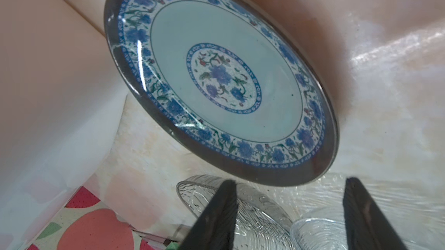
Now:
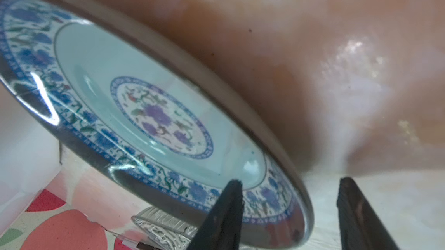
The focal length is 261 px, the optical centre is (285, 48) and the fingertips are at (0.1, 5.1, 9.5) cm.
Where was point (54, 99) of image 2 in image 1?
[143, 71]
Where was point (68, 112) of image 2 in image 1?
[150, 82]
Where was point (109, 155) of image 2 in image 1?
[176, 120]
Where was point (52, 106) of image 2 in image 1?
[142, 75]
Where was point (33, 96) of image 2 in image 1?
[129, 68]
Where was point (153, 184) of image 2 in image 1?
[209, 146]
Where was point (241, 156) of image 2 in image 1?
[282, 102]
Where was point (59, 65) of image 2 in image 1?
[151, 42]
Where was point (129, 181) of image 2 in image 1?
[190, 143]
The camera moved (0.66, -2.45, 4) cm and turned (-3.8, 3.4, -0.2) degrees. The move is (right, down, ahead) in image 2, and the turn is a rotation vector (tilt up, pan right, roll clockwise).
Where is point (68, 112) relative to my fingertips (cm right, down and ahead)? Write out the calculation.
Match in image 1: (150, 82)
Lens distortion: small
With the camera's turn undone = (150, 82) rotated by (3.8, -3.4, 0.2) degrees = (131, 65)
Parallax in x = 131 - 68 = 63 px
Pixels from centre = 131 - 285 = -154 px
Depth = (focal length · move right - pixels from centre · move ahead) / parallax = (261 · 0.66 - (-154) · 4) / 63 = (172.26 - (-616)) / 63 = 788.26 / 63 = 12.5 cm
Right of the camera ≈ -10.5 cm
Down from the camera ≈ 2.9 cm
Offset = (right, down, depth) - fingertips = (-10.5, 2.9, 12.5) - (0.1, 5.1, 9.5) = (-10.6, -2.2, 3.0) cm
If I closed now, would that point be between the fingertips? no
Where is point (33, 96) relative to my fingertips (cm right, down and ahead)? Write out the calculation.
Match in image 1: (129, 68)
Lens distortion: small
With the camera's turn undone = (129, 68) rotated by (3.8, -3.4, 0.2) degrees = (108, 50)
Parallax in x = 108 - 33 = 75 px
Pixels from centre = 108 - 285 = -177 px
Depth = (focal length · move right - pixels from centre · move ahead) / parallax = (261 · 0.66 - (-177) · 4) / 75 = (172.26 - (-708)) / 75 = 880.26 / 75 = 11.7 cm
Right of the camera ≈ -11.3 cm
Down from the camera ≈ 2.0 cm
Offset = (right, down, depth) - fingertips = (-11.3, 2.0, 11.7) - (0.1, 5.1, 9.5) = (-11.4, -3.1, 2.2) cm
If I closed now, would that point be between the fingertips? no
